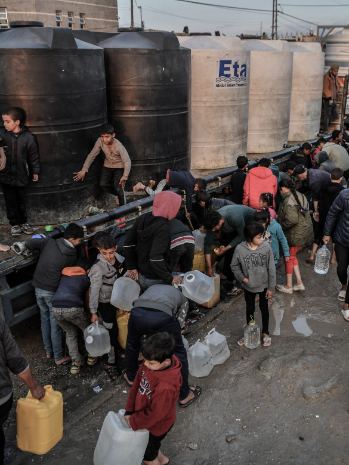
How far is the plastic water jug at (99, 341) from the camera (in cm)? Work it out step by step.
Opposite edges: (96, 323), (96, 356)
True size ≈ 36.3 cm
Apparent size = 356 − 323 = 33 px
Focal length ≈ 460 px
Depth = focal length × true size / apparent size = 460 × 36.3 / 33 = 506.0 cm
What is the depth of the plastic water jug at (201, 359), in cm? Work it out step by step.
Opposite edges: (199, 340), (199, 377)
True size ≈ 37.2 cm
Apparent size = 377 − 340 = 37 px
Depth = focal length × true size / apparent size = 460 × 37.2 / 37 = 462.5 cm
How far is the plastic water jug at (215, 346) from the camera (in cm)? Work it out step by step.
Opposite edges: (211, 329), (224, 362)
True size ≈ 37.1 cm
Apparent size = √((224 − 211)² + (362 − 329)²) = 35 px
Depth = focal length × true size / apparent size = 460 × 37.1 / 35 = 487.6 cm
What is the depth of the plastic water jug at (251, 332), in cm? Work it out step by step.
Opposite edges: (251, 319), (253, 348)
True size ≈ 33.3 cm
Apparent size = √((253 − 251)² + (348 − 319)²) = 29 px
Depth = focal length × true size / apparent size = 460 × 33.3 / 29 = 528.2 cm
